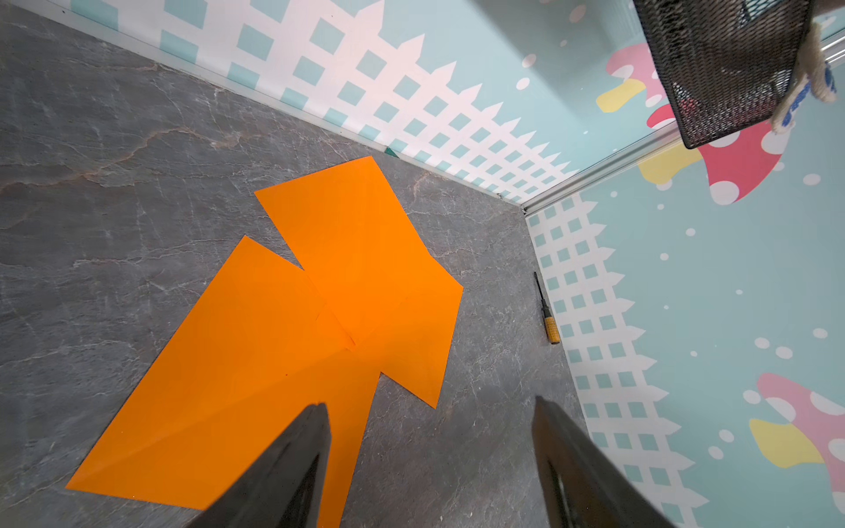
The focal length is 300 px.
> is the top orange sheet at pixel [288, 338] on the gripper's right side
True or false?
false
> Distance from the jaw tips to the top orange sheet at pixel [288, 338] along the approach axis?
161 mm ahead.
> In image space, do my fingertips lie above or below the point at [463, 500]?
In the picture, the fingertips are above the point at [463, 500].
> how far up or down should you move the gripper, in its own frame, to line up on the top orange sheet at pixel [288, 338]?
Move the gripper 109 mm down.
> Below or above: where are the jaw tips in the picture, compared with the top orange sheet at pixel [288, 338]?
The jaw tips appear below the top orange sheet at pixel [288, 338] in the picture.
